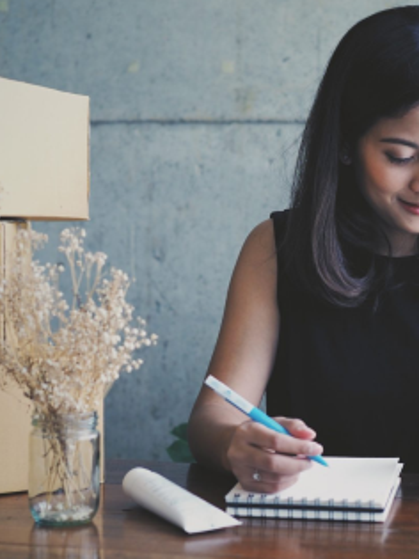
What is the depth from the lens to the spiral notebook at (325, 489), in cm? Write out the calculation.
Edges: (233, 487), (397, 491)
Real span across the line of sight ≈ 20.1 cm
Apparent span = √((397 − 233)² + (491 − 487)²) = 164 px
Focal length ≈ 900 px
Distance from the camera = focal length × real span ÷ apparent span = 900 × 20.1 ÷ 164 = 110.3 cm
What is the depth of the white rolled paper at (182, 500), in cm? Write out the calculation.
Edges: (127, 472), (226, 528)
Real span across the line of sight ≈ 13.8 cm
Apparent span = √((226 − 127)² + (528 − 472)²) = 114 px
Distance from the camera = focal length × real span ÷ apparent span = 900 × 13.8 ÷ 114 = 108.9 cm
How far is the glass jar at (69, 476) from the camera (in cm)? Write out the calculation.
Edges: (63, 415), (65, 525)
Real span across the line of sight ≈ 13.1 cm
Apparent span = √((65 − 63)² + (525 − 415)²) = 110 px
Distance from the camera = focal length × real span ÷ apparent span = 900 × 13.1 ÷ 110 = 107.2 cm
